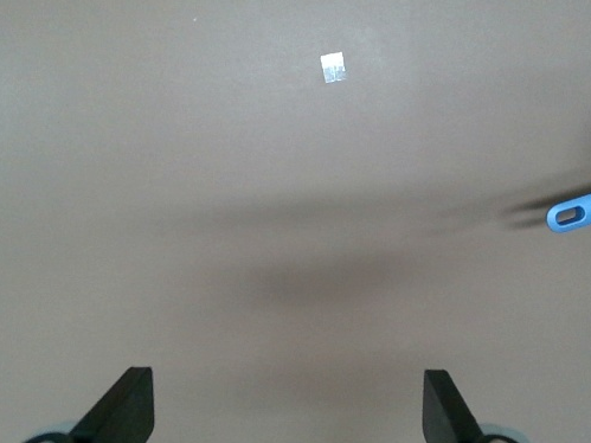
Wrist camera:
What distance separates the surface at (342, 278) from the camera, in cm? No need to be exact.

57 cm

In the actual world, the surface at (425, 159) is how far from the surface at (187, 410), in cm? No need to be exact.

45 cm

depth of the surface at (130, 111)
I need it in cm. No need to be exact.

53 cm

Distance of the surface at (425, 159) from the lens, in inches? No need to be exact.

21 in

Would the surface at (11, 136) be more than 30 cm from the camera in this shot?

yes

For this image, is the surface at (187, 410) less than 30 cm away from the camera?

no

